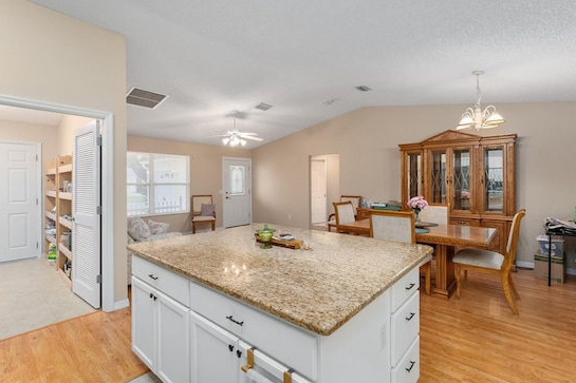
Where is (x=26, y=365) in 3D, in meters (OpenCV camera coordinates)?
(-1.86, 1.24, 2.18)

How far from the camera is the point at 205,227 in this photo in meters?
7.69

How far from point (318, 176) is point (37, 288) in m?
6.94

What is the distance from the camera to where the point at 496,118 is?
298 centimetres

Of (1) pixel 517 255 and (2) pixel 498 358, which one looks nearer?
(2) pixel 498 358

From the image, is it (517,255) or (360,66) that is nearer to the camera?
(360,66)

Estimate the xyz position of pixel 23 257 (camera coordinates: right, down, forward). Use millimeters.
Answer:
(-4361, 1093, 5013)

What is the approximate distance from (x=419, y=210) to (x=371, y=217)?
72 centimetres

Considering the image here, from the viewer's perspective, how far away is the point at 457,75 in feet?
11.4

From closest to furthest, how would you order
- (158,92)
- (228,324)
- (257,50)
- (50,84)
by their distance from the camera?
(228,324) → (50,84) → (257,50) → (158,92)

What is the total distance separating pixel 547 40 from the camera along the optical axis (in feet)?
7.87

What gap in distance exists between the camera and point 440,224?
387cm

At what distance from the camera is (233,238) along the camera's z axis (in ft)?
7.54

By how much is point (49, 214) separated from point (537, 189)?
24.7 ft

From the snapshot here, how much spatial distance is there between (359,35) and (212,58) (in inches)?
64.8

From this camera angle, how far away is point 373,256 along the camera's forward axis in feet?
5.75

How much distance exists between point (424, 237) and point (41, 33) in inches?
158

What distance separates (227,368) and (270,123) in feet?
18.6

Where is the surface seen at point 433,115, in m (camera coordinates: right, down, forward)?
(2.52, -1.32, 5.06)

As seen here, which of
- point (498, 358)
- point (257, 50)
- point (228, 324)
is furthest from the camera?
point (257, 50)

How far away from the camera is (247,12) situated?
2.43m

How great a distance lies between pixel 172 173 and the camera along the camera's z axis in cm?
732

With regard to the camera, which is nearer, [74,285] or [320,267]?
[320,267]
